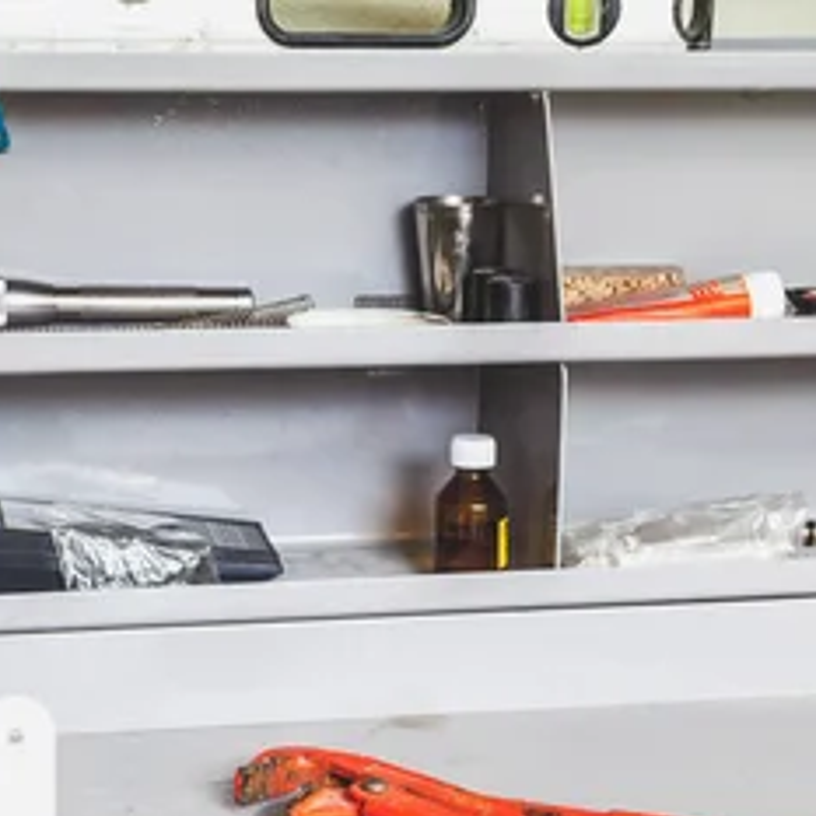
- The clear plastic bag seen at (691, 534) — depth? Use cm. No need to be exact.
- 198 cm
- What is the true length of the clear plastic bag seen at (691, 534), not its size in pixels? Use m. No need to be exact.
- 0.14 m
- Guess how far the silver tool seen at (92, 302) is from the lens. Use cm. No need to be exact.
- 186 cm
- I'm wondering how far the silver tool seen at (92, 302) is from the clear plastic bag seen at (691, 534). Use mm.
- 362 mm
